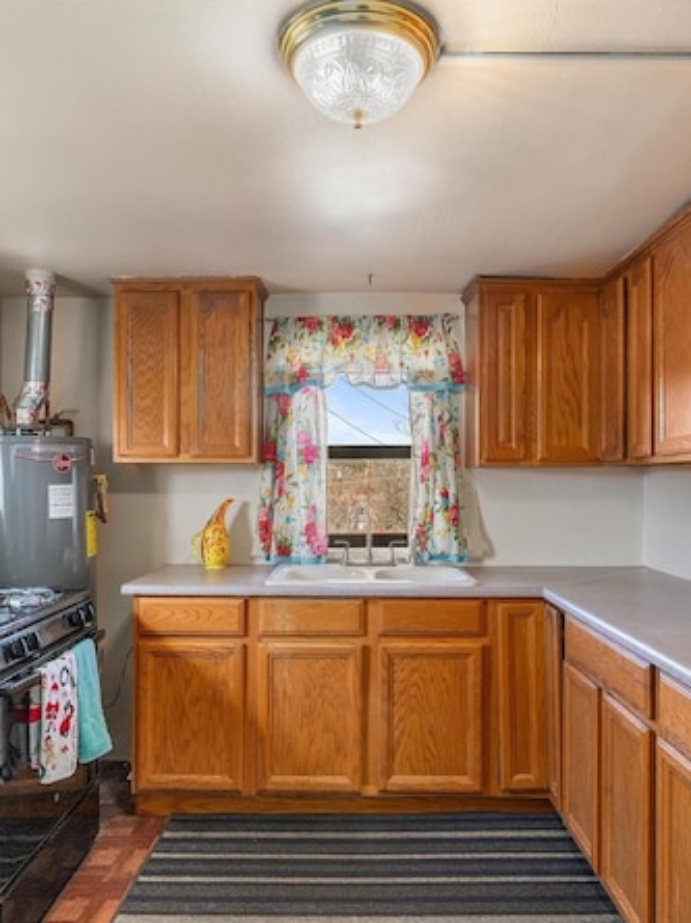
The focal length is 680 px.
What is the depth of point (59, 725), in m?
2.029
